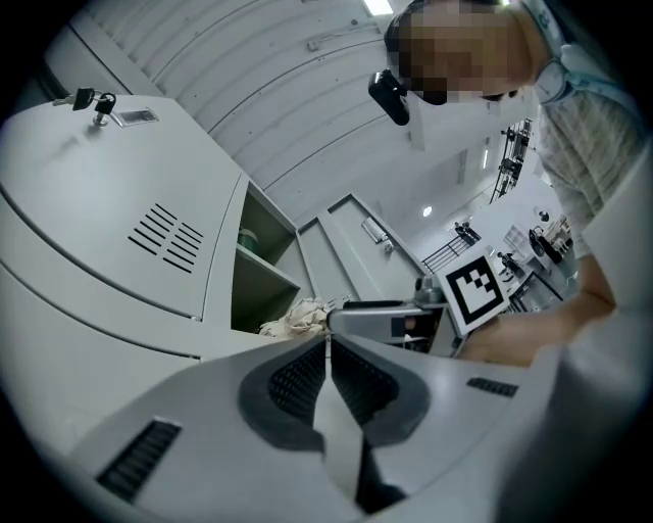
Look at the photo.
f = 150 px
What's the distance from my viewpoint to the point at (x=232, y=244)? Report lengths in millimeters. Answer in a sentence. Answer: Seen from the camera, the point at (x=232, y=244) lies at a depth of 195 mm.
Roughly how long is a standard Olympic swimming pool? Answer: 50 metres
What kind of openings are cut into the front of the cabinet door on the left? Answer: rows of slanted vent slots
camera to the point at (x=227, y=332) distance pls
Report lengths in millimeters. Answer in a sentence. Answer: As far as I can tell, the point at (x=227, y=332) is 121 mm from the camera.
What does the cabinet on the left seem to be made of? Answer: painted metal
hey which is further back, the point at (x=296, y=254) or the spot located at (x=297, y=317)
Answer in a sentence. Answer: Of the point at (x=296, y=254) and the spot located at (x=297, y=317), the one farther from the camera is the point at (x=296, y=254).
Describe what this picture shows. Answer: A fisheye view past a gripper's jaws shows pale lockers, one of them open with crumpled fabric inside, and a person with a blurred face leaning in from the upper right of a large room.
